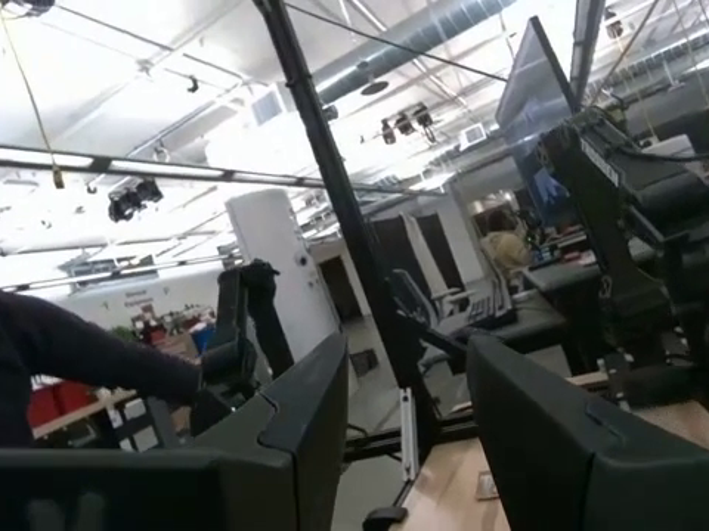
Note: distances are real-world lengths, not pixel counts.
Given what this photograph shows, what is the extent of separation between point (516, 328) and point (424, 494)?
1.915 ft

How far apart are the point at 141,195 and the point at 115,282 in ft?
2.909

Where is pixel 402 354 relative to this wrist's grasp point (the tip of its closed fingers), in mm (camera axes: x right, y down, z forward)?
(69, 132, 705)

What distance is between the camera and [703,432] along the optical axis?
1.800 feet

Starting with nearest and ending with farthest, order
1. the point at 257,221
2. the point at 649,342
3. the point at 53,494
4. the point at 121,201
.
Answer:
the point at 53,494
the point at 649,342
the point at 257,221
the point at 121,201

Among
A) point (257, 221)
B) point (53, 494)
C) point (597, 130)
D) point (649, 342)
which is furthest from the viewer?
point (257, 221)

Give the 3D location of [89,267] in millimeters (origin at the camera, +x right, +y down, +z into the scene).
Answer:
(-2566, 22, 4666)

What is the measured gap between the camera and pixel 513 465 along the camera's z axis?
0.081 m

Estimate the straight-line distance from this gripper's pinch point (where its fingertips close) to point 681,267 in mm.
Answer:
453

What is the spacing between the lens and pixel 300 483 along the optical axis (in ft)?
0.207

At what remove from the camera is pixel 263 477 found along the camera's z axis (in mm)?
48

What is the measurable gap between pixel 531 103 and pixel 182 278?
4359 millimetres

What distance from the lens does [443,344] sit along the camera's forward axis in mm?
785

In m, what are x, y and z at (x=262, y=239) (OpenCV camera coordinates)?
(-0.822, -0.230, 4.310)

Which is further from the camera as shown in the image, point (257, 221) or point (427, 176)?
point (427, 176)

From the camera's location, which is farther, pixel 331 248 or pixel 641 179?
pixel 331 248

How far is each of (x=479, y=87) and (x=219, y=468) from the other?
5.361 m

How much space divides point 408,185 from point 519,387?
5.064 meters

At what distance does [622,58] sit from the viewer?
171.09 inches

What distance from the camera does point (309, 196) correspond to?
15.765 ft

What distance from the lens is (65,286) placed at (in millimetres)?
4572

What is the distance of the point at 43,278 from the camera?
14.825 feet

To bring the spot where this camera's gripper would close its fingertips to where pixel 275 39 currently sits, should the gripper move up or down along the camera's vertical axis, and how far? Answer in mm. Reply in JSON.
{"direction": "up", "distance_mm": 406}

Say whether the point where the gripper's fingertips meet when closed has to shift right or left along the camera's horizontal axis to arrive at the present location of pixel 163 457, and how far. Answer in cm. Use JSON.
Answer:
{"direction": "left", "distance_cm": 2.7}

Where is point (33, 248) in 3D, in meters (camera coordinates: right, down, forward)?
(-3.016, -0.159, 4.523)

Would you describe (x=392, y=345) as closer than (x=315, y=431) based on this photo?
No

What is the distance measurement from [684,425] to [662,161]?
1.068 ft
